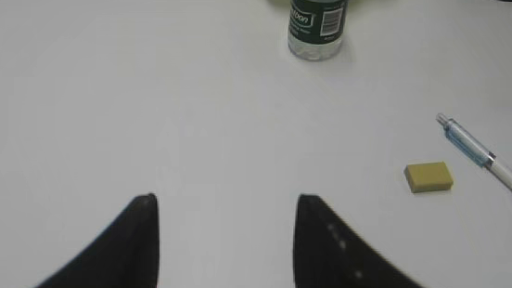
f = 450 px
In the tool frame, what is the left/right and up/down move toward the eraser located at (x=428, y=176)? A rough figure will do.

right: 17 centimetres, down: 12 centimetres

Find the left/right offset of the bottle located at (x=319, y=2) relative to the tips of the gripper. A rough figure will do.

right: 9 centimetres

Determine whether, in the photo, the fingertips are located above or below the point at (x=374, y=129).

below

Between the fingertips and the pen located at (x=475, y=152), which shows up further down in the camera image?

the fingertips

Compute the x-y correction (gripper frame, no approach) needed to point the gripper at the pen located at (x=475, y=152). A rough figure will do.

right: 22 centimetres, down: 11 centimetres

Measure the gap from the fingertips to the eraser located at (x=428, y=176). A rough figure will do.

approx. 32 centimetres

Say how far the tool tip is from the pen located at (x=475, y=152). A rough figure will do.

approx. 36 centimetres

